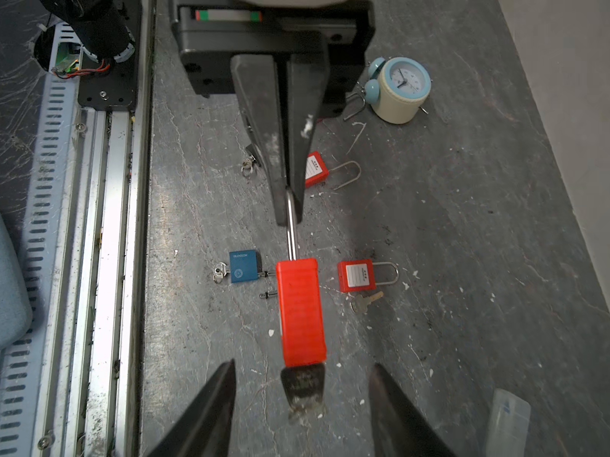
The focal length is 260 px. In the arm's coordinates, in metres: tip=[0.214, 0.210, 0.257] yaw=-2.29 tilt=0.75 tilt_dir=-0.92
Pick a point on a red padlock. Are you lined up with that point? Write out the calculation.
Red padlock: at (301, 313)
Spot straight below the gripper: (289, 359)
Error right in the picture ≈ 0.006 m
Error up in the picture ≈ 0.019 m
Picture right, in the arm's axes = (cos(yaw), sin(yaw)) = (cos(-2.29), sin(-2.29)) = (-0.659, -0.752)
Picture up, in the arm's axes = (-sin(yaw), cos(yaw)) = (0.752, -0.659)
Move = error right × picture right + error up × picture up = 0.006 × (-0.659, -0.752) + 0.019 × (0.752, -0.659) = (0.010, -0.017) m
New position = tip + move = (0.214, 0.210) + (0.010, -0.017) = (0.224, 0.193) m
Distance to move = √(0.010² + (-0.017)²) = 0.01972 m
Lined up (within 0.02 m)? 0.01972 < 0.02, so yes
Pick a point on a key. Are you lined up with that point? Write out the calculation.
Key: at (303, 390)
Spot straight below the gripper: (289, 359)
Error right in the picture ≈ 0.009 m
Error up in the picture ≈ -0.015 m
Picture right, in the arm's axes = (cos(yaw), sin(yaw)) = (cos(-2.29), sin(-2.29)) = (-0.659, -0.752)
Picture up, in the arm's axes = (-sin(yaw), cos(yaw)) = (0.752, -0.659)
Move = error right × picture right + error up × picture up = 0.009 × (-0.659, -0.752) + (-0.015) × (0.752, -0.659) = (-0.017, 0.003) m
New position = tip + move = (0.214, 0.210) + (-0.017, 0.003) = (0.197, 0.213) m
Distance to move = √((-0.017)² + 0.003²) = 0.017 m
Lined up (within 0.02 m)? 0.017 < 0.02, so yes
